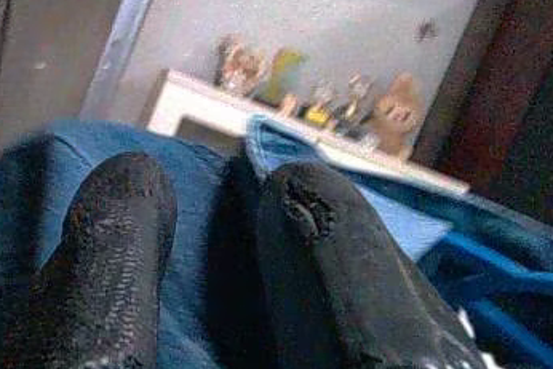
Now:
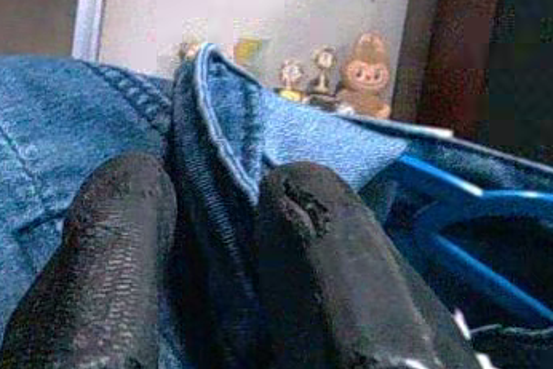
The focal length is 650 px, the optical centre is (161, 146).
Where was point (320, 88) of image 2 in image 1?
[349, 113]
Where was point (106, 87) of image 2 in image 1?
moved
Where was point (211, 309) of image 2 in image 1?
moved
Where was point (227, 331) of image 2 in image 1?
hidden
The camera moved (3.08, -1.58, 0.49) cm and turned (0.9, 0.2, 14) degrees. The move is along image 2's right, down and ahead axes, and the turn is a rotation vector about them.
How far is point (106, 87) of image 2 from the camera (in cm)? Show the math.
Same point in image 1: it moved, so can't triangulate
Depth ~ 14.9 cm
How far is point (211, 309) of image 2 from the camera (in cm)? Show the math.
Same point in image 1: it moved, so can't triangulate
Depth ~ 11.7 cm
